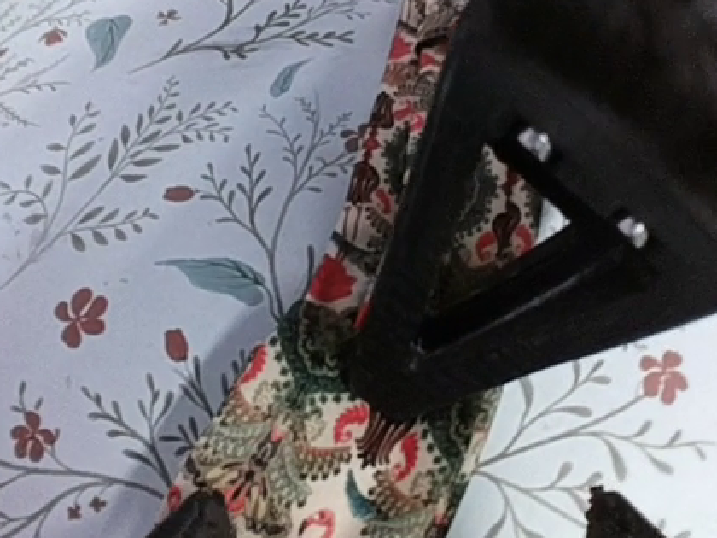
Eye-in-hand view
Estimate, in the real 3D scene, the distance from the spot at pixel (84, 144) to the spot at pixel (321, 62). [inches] ~3.6 inches.
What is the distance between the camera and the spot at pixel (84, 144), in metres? ~0.178 metres.
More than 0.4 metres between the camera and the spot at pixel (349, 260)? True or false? False.
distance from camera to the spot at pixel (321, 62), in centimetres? ~20.7 centimetres.
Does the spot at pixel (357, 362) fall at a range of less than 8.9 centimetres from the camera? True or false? False.
